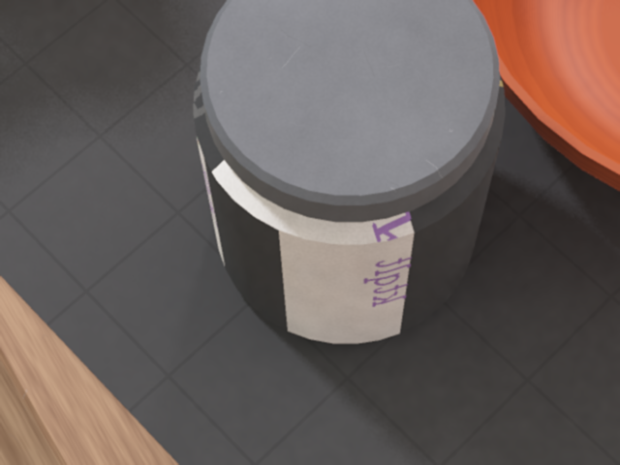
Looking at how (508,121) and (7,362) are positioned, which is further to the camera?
(508,121)

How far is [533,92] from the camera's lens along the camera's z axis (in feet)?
1.532

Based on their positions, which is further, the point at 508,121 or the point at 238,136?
the point at 508,121

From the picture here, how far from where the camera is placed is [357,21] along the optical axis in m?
0.375

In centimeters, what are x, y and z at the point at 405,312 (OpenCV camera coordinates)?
(3.0, 2.6, 43.2)

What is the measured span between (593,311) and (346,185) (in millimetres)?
140

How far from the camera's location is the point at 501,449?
17.30 inches

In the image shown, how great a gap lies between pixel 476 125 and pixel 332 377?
12.2 centimetres

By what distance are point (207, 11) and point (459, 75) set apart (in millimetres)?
165

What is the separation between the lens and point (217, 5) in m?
0.508

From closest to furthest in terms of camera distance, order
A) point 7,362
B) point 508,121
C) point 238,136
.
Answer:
point 238,136, point 7,362, point 508,121

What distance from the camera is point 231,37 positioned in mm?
374

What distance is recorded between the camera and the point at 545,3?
0.496 m

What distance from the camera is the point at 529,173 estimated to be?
47.8 centimetres

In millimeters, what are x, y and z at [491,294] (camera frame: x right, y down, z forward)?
(62, 21, 461)

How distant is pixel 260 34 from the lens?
14.72 inches
